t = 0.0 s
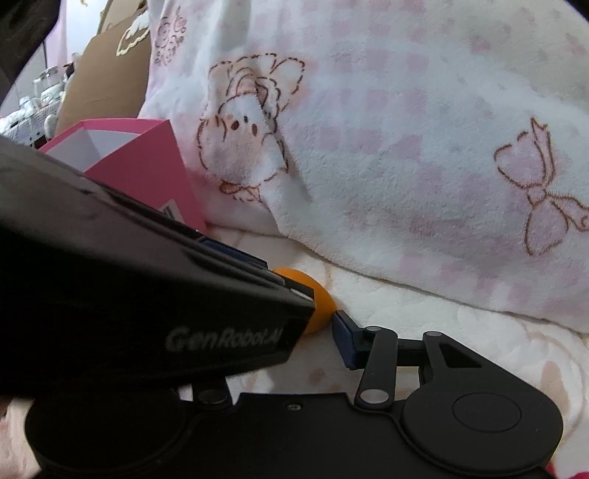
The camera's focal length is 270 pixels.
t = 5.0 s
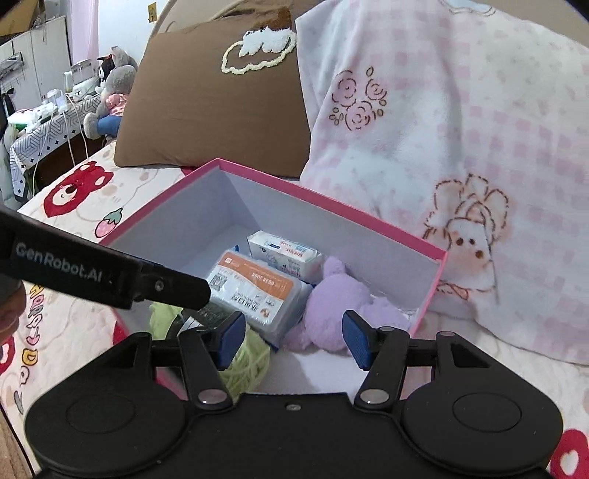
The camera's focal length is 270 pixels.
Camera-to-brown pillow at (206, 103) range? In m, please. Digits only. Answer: 0.417
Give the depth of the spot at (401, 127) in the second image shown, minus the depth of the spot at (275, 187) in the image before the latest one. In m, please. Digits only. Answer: 0.061
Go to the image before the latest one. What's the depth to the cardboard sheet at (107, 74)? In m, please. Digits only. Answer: 0.363
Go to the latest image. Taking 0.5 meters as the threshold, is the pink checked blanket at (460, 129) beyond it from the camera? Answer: No.
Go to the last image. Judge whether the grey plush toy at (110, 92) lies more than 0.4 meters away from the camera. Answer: Yes.
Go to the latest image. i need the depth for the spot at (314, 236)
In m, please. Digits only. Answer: 0.295
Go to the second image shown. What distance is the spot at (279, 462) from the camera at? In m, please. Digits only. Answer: 0.039
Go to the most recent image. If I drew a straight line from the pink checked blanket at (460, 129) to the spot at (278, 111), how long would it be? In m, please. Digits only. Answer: 0.253
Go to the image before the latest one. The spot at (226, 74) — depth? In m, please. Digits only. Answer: 0.180
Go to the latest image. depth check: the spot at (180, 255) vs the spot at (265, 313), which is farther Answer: spot at (180, 255)
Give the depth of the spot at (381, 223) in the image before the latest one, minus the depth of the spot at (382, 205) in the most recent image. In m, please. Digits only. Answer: -0.098
